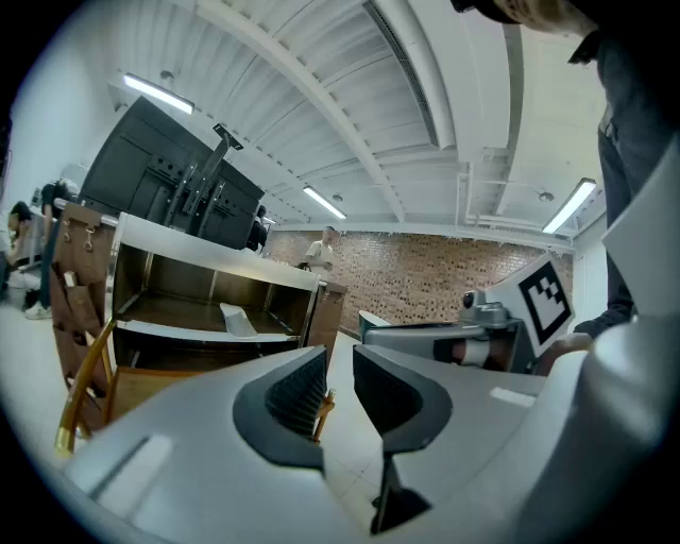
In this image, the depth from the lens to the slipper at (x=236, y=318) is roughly 57.3 centimetres.
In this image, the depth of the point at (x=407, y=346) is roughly 11.3 centimetres.
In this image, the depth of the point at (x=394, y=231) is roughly 335.6 centimetres.
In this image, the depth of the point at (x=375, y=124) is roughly 142.8 centimetres.
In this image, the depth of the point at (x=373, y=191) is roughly 280.5 centimetres.
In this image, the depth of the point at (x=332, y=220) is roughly 447.9 centimetres.
